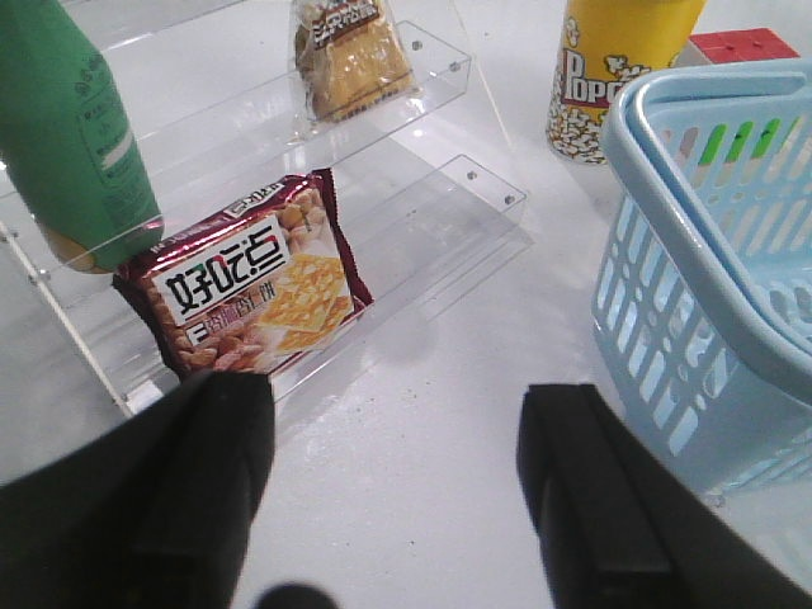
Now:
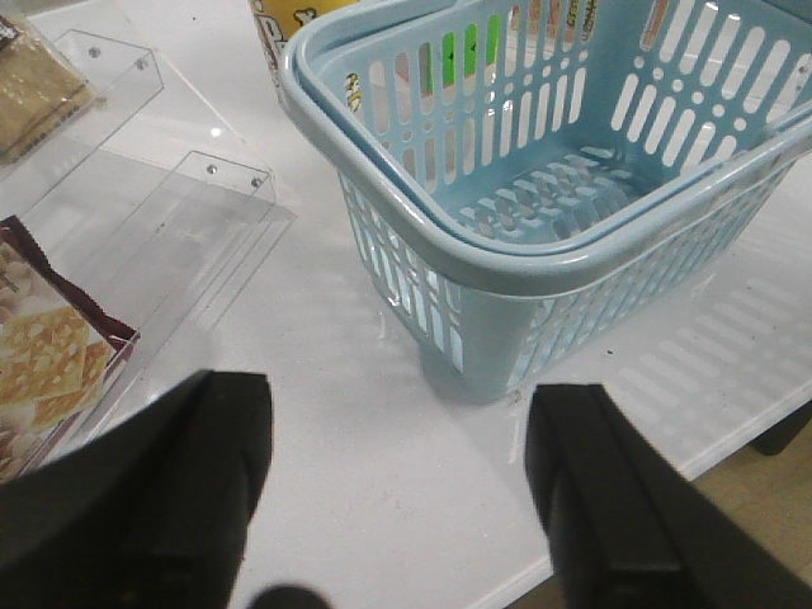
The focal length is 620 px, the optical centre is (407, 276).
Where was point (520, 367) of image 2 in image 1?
[746, 475]
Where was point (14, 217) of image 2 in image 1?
[328, 170]
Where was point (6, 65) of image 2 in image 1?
[360, 39]
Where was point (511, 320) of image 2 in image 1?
[778, 427]
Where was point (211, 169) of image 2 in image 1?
[471, 175]
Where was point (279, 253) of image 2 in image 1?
[510, 272]
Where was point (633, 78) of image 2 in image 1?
out of view
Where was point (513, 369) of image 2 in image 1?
[739, 475]
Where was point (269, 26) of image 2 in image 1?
[574, 61]
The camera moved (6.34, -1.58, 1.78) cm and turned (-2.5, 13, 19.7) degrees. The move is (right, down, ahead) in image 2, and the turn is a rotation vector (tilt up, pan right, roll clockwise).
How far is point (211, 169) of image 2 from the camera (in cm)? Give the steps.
Match in image 1: (471, 175)
Lens distortion: small
With the camera's turn undone = (471, 175) rotated by (2.5, -13, -19.7) degrees = (289, 155)
Disparity in x = 289 - 211 = 78 px
Pixels from centre = 289 - 407 = -118 px
Depth = (focal length * move right - pixels from centre * move ahead) / disparity = (620 * 6.34 - (-118) * 1.78) / 78 = (3930.8 - (-210.04)) / 78 = 4140.84 / 78 = 53.1 cm
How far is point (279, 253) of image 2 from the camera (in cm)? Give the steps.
Match in image 1: (510, 272)
Lens distortion: small
With the camera's turn undone = (510, 272) rotated by (2.5, -13, -19.7) degrees = (359, 235)
Disparity in x = 359 - 279 = 80 px
Pixels from centre = 359 - 407 = -48 px
Depth = (focal length * move right - pixels from centre * move ahead) / disparity = (620 * 6.34 - (-48) * 1.78) / 80 = (3930.8 - (-85.44)) / 80 = 4016.24 / 80 = 50.2 cm
